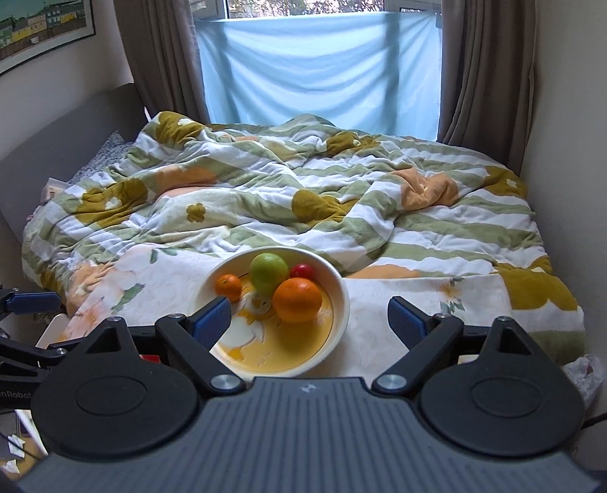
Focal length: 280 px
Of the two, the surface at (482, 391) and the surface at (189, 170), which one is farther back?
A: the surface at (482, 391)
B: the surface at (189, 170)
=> B
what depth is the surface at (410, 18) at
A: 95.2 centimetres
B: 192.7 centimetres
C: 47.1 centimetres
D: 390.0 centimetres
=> A
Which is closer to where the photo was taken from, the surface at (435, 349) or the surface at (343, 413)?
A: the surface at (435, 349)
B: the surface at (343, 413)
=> B
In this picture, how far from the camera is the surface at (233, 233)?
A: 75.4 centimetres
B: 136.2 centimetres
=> A
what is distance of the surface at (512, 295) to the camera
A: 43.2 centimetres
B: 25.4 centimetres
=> A
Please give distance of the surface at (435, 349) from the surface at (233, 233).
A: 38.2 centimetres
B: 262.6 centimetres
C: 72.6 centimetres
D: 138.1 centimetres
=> C
